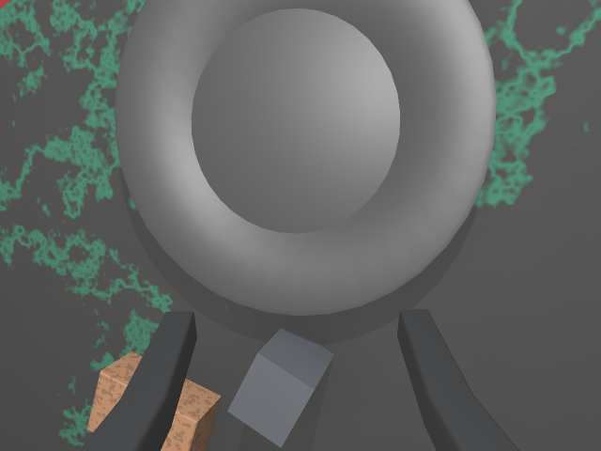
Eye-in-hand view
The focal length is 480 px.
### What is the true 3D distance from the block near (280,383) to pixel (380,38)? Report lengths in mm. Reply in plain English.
The estimated distance from pixel (380,38) to the block near (280,383) is 198 millimeters.

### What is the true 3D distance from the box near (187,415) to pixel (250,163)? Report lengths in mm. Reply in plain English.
The estimated distance from pixel (250,163) to the box near (187,415) is 165 millimeters.

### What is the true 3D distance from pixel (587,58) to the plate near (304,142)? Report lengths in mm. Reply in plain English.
The estimated distance from the plate near (304,142) to pixel (587,58) is 151 millimeters.

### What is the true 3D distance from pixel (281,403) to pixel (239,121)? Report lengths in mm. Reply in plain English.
The estimated distance from pixel (239,121) to pixel (281,403) is 168 millimeters.

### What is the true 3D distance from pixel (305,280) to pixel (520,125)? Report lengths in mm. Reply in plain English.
The estimated distance from pixel (520,125) to pixel (305,280) is 146 millimeters.

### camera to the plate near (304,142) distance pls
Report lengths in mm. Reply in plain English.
The plate near (304,142) has a depth from the camera of 283 millimeters.

